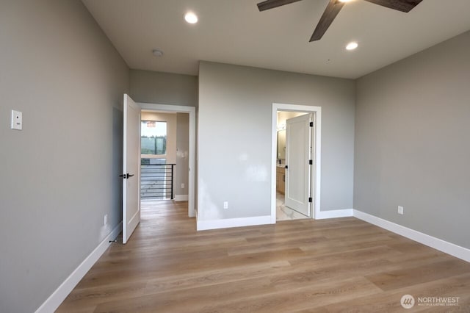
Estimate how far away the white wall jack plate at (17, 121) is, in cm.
119.6
